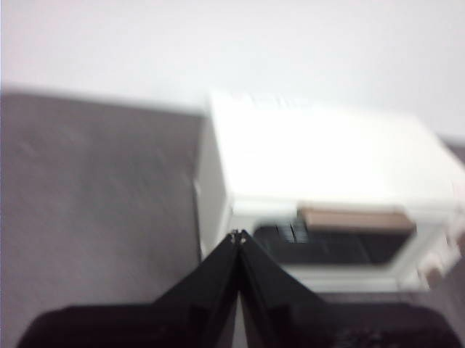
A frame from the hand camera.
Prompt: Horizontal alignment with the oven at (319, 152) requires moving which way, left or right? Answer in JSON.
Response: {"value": "right"}

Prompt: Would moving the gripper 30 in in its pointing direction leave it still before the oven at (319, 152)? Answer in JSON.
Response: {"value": false}

